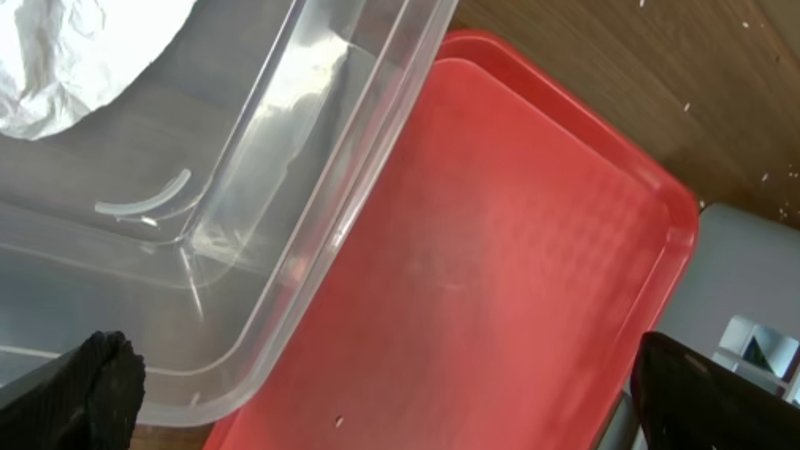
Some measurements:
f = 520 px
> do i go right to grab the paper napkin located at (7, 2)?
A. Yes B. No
B
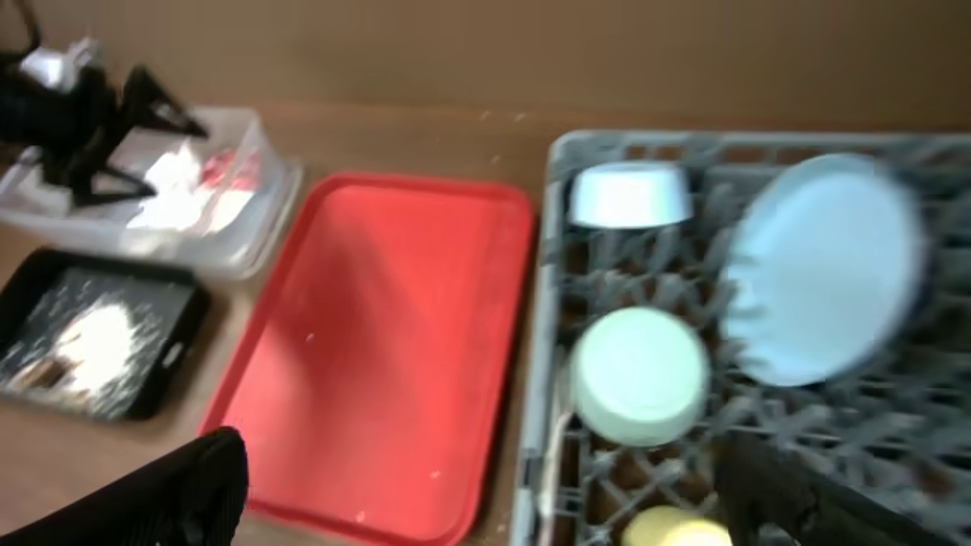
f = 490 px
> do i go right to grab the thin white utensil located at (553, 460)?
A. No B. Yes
B
